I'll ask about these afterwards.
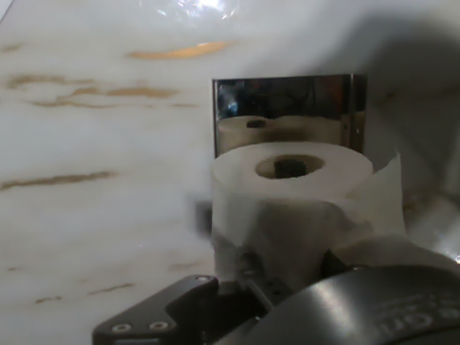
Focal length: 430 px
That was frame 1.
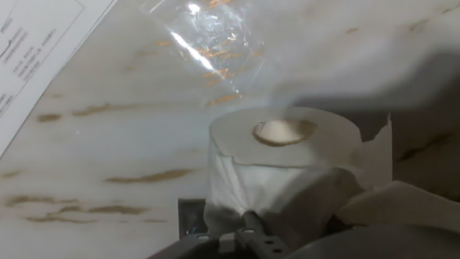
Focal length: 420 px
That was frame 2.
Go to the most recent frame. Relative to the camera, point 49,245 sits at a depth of 34.6 centimetres.
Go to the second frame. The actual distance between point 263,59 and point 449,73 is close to 13.5 centimetres.
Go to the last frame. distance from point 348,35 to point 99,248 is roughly 25.8 centimetres
